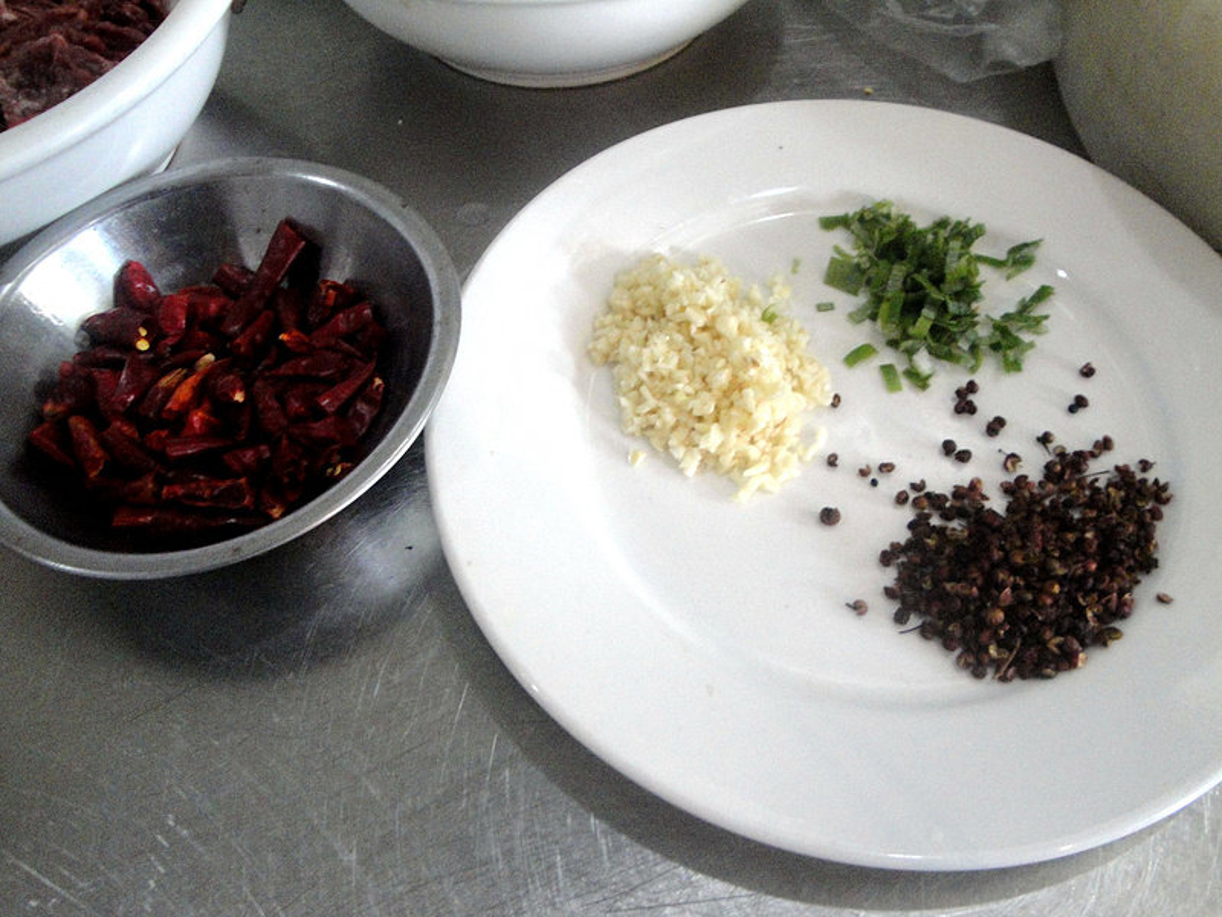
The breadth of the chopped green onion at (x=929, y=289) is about 6.8 cm.
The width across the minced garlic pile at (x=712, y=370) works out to 6.9 cm.
